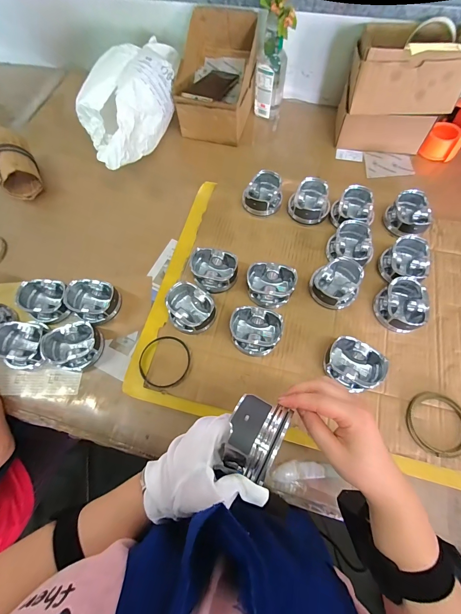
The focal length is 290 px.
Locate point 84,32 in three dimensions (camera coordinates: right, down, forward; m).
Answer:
(-0.387, -0.728, 0.753)

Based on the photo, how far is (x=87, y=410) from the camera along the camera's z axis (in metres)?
0.476

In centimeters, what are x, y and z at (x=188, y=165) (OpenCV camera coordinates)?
(-9.9, -33.4, 67.5)

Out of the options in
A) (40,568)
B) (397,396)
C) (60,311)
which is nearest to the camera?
(40,568)

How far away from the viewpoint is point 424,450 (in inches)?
17.07

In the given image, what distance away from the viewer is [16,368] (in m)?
0.493

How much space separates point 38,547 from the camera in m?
0.250

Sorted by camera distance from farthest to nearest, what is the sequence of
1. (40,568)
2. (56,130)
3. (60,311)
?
(56,130) > (60,311) > (40,568)

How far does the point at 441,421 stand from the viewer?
44.9 centimetres

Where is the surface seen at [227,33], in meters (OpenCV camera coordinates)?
(-0.008, -0.633, 0.658)

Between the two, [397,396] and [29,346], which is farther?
[29,346]

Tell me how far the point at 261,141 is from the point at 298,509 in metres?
0.845

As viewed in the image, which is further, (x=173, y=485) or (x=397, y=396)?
(x=397, y=396)

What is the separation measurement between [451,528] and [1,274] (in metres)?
0.883

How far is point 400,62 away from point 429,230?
0.310m

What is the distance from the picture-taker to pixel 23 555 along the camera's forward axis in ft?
0.810

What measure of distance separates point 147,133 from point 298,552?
726mm

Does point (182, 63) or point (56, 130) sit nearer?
point (182, 63)

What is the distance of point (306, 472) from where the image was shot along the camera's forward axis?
428mm

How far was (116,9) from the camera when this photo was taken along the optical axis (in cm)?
69.4

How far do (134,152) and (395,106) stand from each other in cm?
54.0

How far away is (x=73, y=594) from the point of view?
0.577 ft

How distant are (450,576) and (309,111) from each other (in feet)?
3.010
